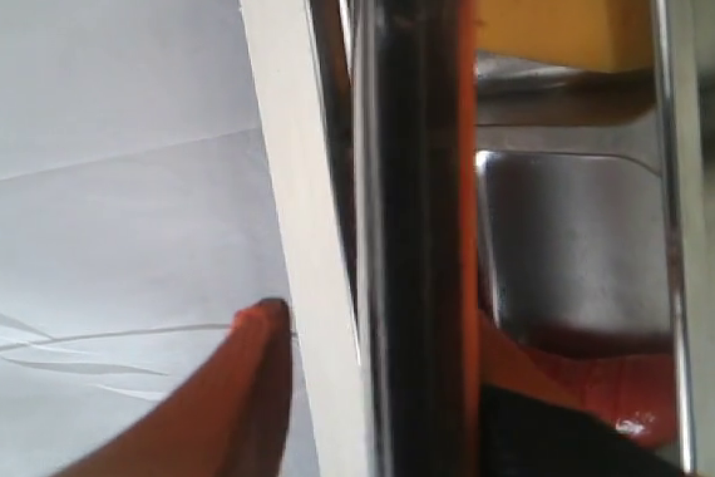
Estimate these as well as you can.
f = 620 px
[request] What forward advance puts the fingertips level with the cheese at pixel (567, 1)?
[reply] 0.054 m
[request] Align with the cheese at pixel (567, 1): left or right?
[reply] right
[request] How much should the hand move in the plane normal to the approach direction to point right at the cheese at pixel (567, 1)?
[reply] 0.049 m right; 0.059 m up
